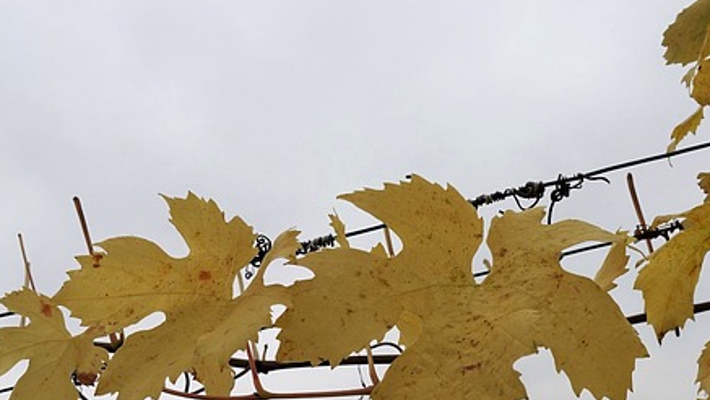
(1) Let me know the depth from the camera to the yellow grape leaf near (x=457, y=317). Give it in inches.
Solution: about 20.1 inches
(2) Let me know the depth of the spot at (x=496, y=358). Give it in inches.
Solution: about 19.5 inches
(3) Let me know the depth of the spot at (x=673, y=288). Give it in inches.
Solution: about 24.9 inches
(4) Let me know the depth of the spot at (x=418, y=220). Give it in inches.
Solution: about 21.0 inches
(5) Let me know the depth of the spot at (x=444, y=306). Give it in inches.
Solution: about 20.4 inches
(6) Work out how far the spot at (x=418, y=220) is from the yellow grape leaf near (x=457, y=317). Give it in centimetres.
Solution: about 4.8 centimetres
